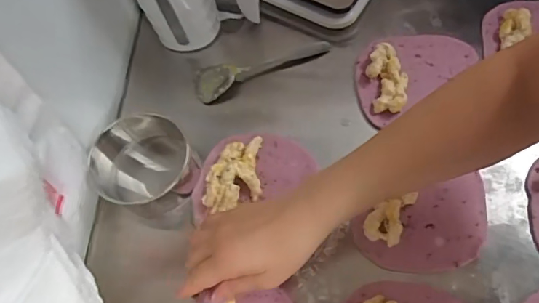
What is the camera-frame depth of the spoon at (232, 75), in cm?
53.8
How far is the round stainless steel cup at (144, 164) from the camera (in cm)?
48.1
